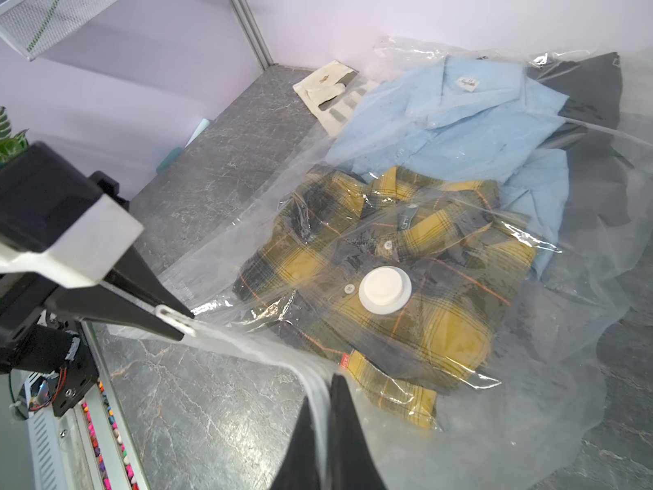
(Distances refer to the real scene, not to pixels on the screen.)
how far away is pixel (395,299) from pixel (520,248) Straight line: 13.5 centimetres.
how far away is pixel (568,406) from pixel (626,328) Straight line: 8.7 centimetres.
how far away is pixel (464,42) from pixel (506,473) Straight line: 55.5 centimetres.
